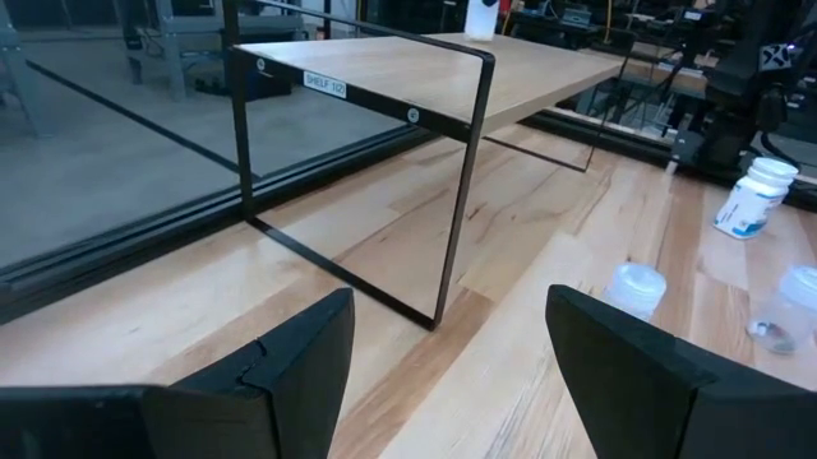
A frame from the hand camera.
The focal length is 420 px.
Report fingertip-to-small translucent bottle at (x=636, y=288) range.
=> 20.6 cm.
